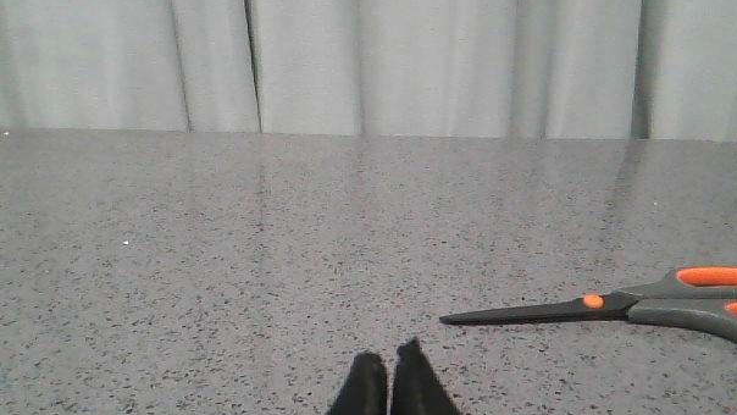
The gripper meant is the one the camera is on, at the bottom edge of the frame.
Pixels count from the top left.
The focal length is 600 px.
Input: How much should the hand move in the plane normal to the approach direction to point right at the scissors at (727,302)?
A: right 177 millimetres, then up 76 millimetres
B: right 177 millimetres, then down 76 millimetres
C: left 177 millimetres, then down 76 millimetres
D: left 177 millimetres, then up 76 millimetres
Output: B
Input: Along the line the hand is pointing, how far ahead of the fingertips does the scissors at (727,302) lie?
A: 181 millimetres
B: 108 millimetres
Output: A
